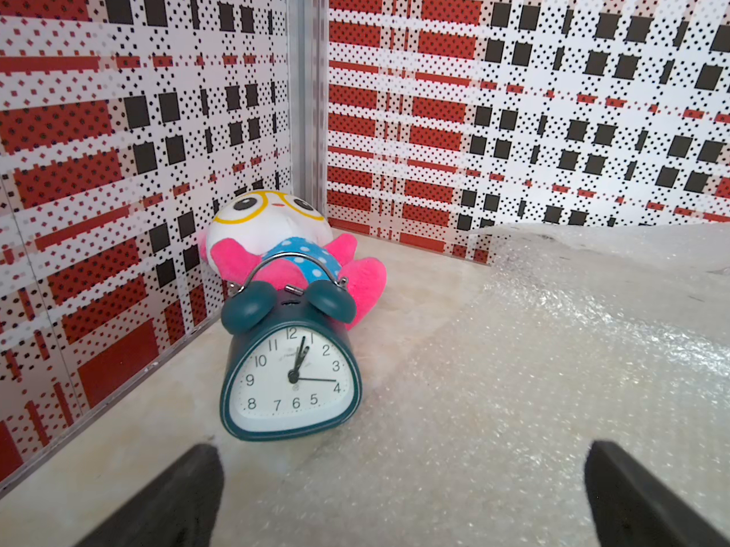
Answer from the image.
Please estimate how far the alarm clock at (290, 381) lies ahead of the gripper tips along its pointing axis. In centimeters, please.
around 11.9 centimeters
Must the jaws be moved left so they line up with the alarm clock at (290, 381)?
yes
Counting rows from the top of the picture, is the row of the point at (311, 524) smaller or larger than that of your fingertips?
larger
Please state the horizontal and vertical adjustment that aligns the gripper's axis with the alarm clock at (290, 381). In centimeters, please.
left by 6.9 centimeters / down by 9.5 centimeters
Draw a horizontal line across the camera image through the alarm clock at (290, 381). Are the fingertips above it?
no
